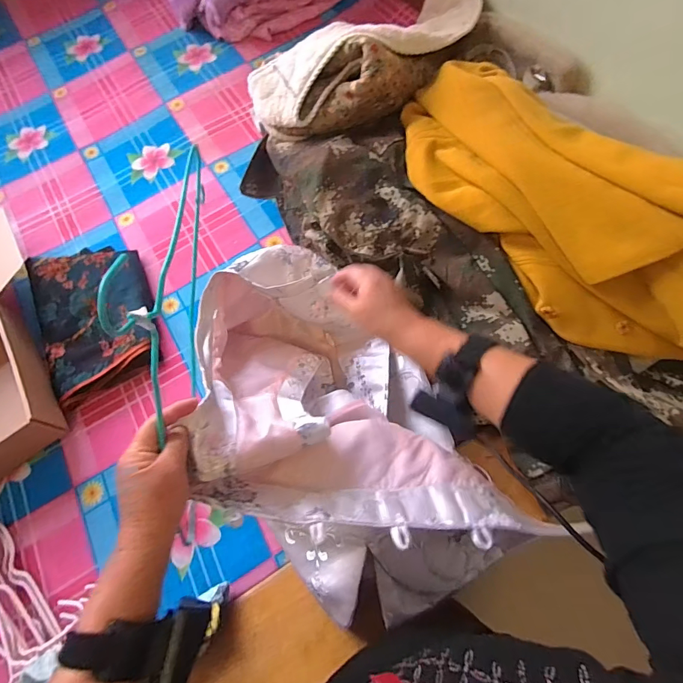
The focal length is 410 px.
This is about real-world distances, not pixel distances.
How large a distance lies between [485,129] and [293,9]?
0.737 meters

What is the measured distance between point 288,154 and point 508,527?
64.4 cm

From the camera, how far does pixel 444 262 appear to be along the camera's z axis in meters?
0.681

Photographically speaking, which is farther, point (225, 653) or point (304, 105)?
point (304, 105)

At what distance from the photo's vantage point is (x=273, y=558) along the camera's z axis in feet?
1.949

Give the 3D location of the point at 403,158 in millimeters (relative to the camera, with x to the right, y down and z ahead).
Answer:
(102, -310, 684)

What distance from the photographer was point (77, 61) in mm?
1030

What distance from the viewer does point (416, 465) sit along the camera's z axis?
19.63 inches

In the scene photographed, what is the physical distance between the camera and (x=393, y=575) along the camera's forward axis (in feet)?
1.698

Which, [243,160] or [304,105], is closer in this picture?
[304,105]

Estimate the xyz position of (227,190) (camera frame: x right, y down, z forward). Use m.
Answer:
(-0.245, -0.326, 0.856)

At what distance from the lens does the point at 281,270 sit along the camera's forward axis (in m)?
0.618

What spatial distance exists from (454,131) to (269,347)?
452 mm

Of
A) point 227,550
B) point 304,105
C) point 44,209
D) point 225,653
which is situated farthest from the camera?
point 44,209

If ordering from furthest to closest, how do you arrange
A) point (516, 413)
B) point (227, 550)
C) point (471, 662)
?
point (227, 550), point (516, 413), point (471, 662)

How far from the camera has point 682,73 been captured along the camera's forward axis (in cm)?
59.8

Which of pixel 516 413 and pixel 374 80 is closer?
pixel 516 413

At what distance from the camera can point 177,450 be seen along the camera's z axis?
0.376 m

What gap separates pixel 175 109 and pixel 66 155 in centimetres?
27.8

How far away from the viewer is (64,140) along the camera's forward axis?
3.095ft

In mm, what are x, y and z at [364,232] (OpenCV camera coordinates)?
(36, -181, 671)

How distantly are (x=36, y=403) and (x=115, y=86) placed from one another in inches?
33.02

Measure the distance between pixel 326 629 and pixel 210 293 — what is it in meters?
0.460
